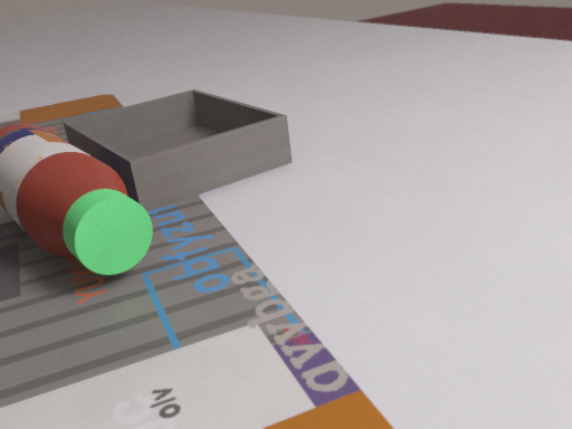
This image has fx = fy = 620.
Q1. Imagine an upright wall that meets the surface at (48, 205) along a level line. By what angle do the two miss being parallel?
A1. 34°.

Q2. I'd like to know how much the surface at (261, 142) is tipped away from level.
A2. 90°.

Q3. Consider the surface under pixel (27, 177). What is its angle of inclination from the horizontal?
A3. 40°.

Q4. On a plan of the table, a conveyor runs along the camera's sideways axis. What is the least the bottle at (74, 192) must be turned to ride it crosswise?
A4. 34°.

